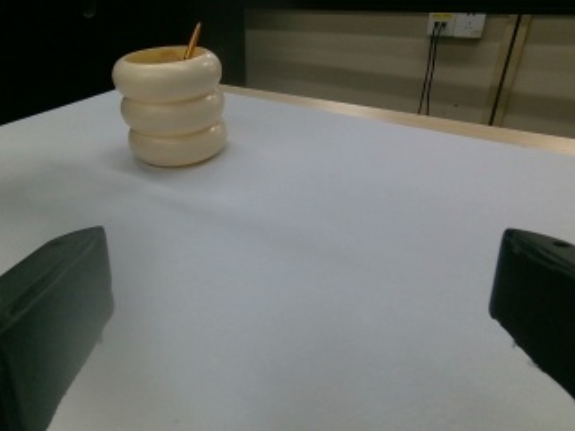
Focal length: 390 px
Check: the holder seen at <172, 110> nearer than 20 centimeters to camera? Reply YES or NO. NO
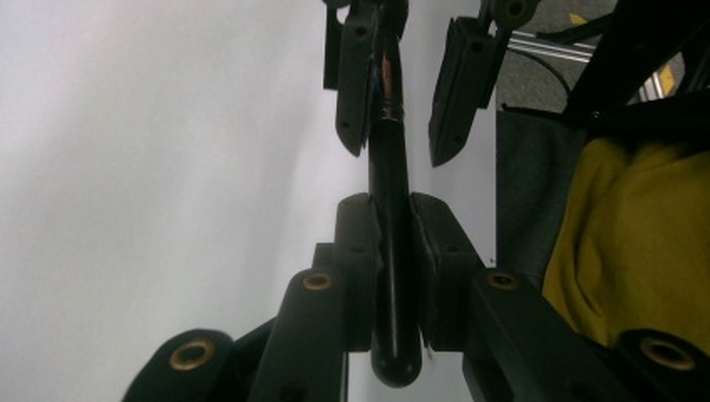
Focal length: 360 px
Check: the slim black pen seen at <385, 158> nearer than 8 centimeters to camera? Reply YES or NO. NO
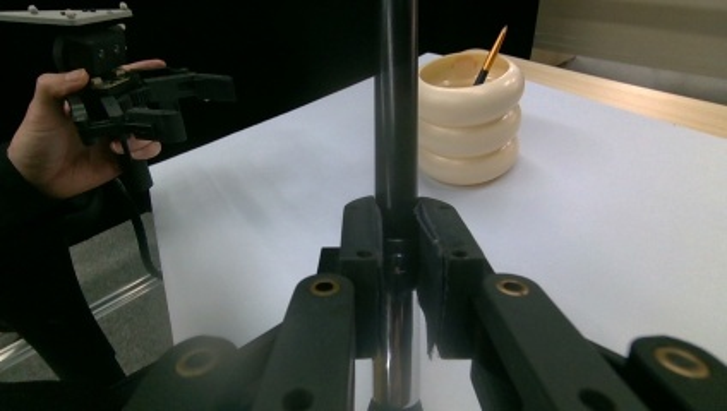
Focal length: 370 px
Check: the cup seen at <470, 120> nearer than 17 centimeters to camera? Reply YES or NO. NO
